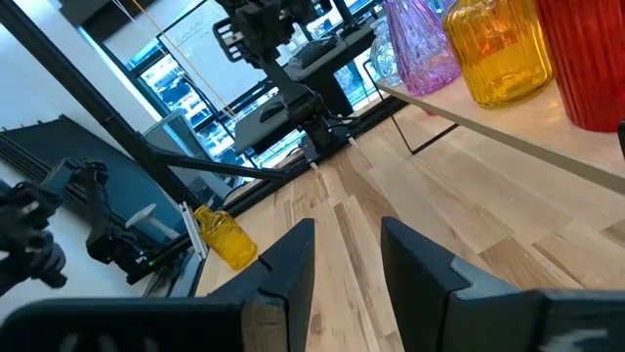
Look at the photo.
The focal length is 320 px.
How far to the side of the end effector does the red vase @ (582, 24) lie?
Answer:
11 cm right
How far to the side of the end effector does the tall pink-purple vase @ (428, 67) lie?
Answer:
10 cm right
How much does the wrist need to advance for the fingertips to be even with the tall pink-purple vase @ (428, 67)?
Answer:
about 25 cm
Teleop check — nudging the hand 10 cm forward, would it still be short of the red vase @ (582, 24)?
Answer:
no
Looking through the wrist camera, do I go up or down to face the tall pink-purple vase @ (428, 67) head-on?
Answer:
up
